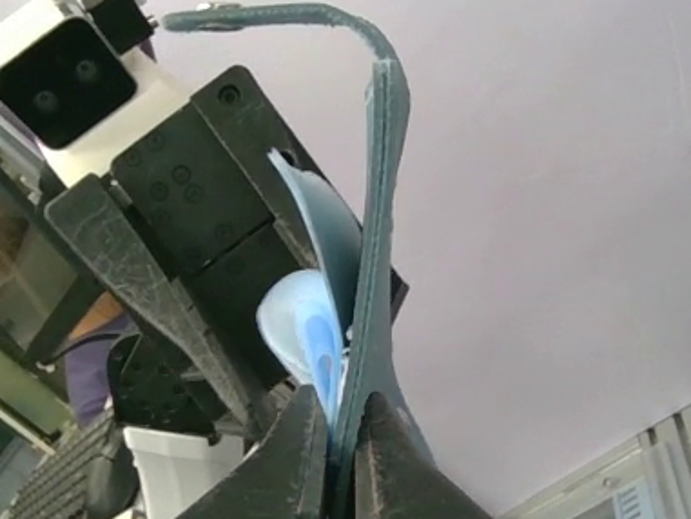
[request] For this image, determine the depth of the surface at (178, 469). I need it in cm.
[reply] 41.3
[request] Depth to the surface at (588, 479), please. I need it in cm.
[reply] 78.2
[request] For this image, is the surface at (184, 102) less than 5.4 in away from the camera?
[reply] No
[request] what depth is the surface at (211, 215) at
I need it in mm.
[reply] 278
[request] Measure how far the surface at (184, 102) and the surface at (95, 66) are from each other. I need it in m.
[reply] 0.033
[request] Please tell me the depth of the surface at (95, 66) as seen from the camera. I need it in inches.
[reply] 11.0
